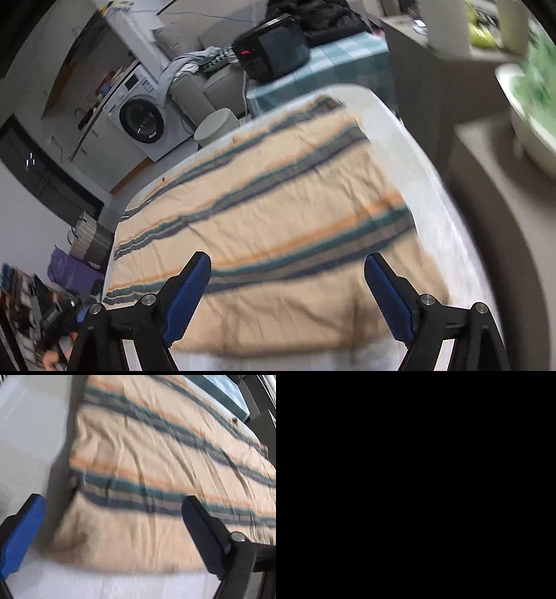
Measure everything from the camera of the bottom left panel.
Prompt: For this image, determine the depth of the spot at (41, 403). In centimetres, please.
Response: 17.5 centimetres

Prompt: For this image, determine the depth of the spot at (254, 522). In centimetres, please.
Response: 36.7 centimetres

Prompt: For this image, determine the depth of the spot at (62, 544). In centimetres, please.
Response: 15.3 centimetres

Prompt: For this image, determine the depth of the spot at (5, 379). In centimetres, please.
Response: 15.2 centimetres

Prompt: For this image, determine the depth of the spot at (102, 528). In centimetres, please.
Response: 17.4 centimetres

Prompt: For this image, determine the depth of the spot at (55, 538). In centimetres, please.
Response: 15.2 centimetres

